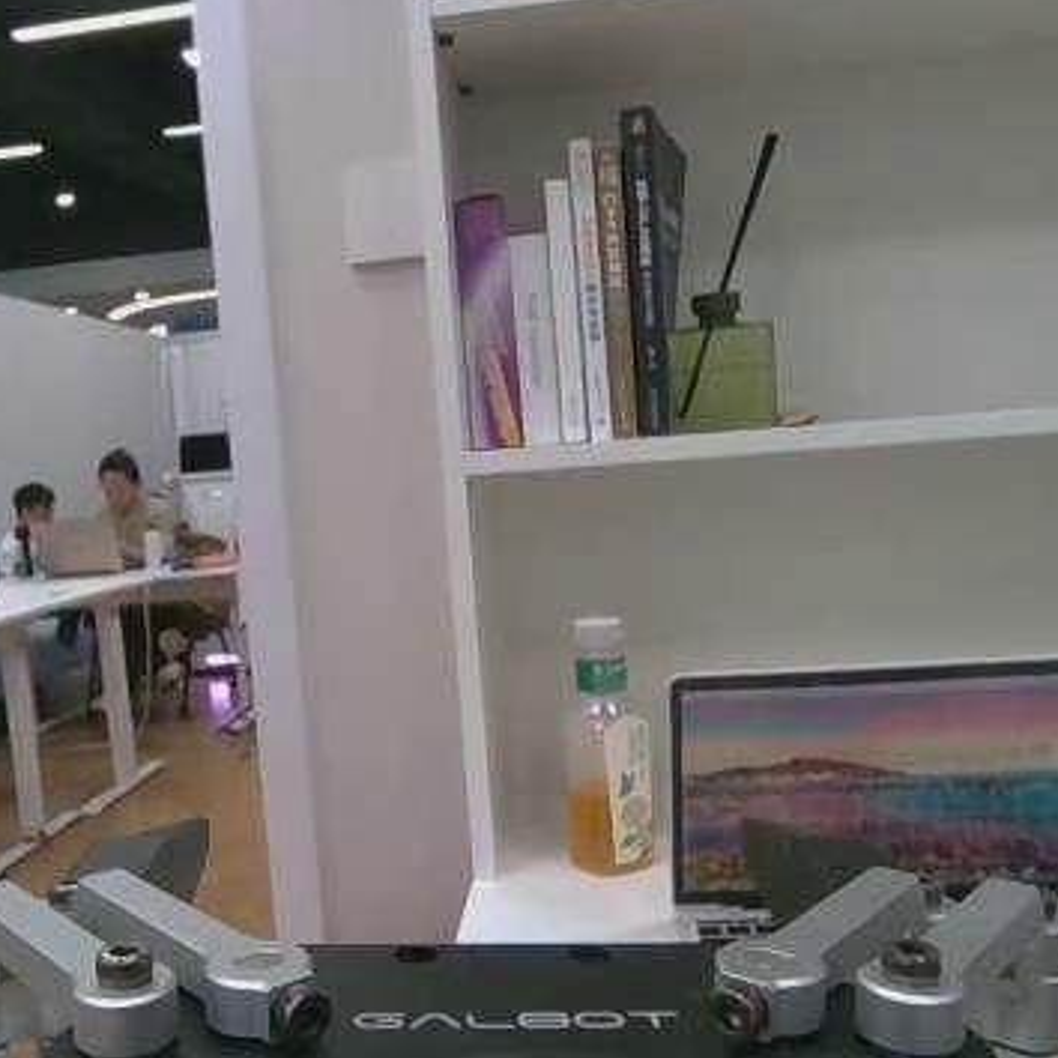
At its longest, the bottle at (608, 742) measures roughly 203 mm.
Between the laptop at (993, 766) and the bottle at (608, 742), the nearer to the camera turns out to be the laptop.
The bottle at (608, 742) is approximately 62 mm in width.
